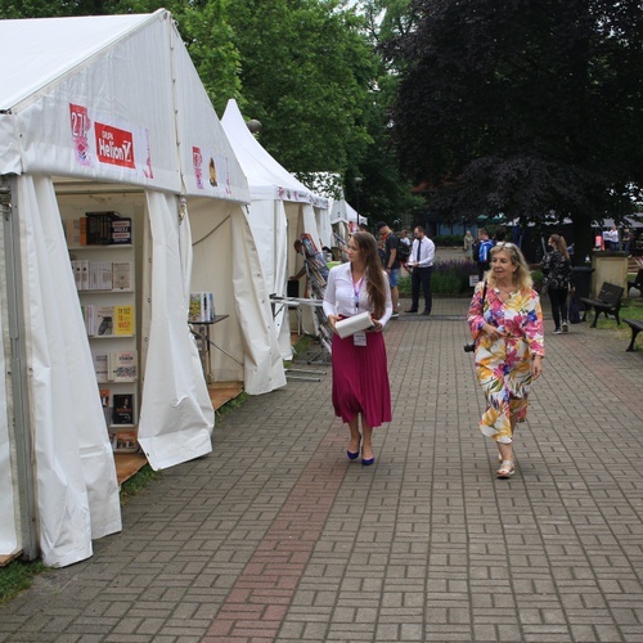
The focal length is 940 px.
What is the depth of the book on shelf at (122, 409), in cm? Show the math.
Edge pixels: (122, 393), (122, 425)
True size ≈ 26.8 cm
Size in pixels = 425 - 393 = 32 px
Depth = focal length · true size / size in pixels = 940 · 26.8 / 32 = 787.2 cm
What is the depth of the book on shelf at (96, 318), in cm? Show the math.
Edge pixels: (94, 305), (94, 336)
True size ≈ 26.7 cm
Size in pixels = 336 - 305 = 31 px
Depth = focal length · true size / size in pixels = 940 · 26.7 / 31 = 809.6 cm
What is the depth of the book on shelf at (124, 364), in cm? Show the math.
Edge pixels: (123, 350), (123, 382)
True size ≈ 26.7 cm
Size in pixels = 382 - 350 = 32 px
Depth = focal length · true size / size in pixels = 940 · 26.7 / 32 = 784.3 cm
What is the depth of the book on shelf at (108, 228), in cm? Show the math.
Edge pixels: (84, 228), (132, 228)
True size ≈ 40.4 cm
Size in pixels = 132 - 84 = 48 px
Depth = focal length · true size / size in pixels = 940 · 40.4 / 48 = 791.2 cm
